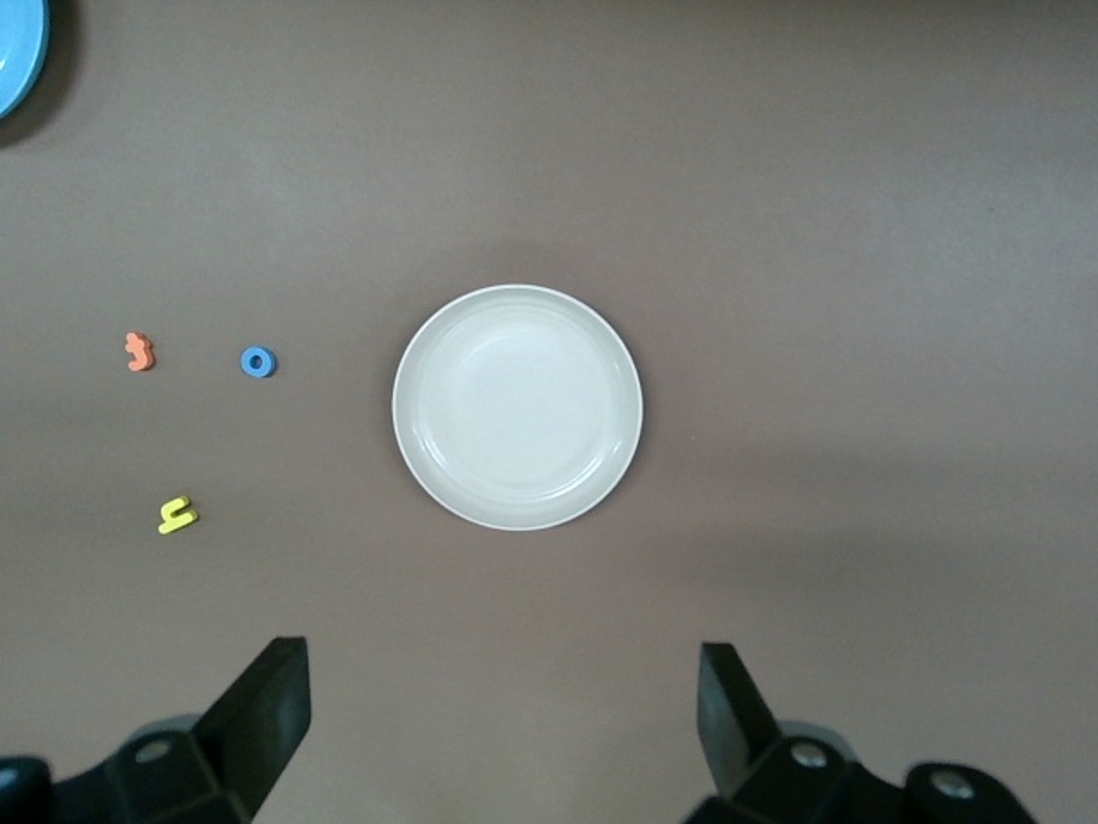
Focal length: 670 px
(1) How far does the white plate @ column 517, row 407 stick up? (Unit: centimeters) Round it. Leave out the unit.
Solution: 2
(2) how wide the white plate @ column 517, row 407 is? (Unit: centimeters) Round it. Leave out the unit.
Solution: 20
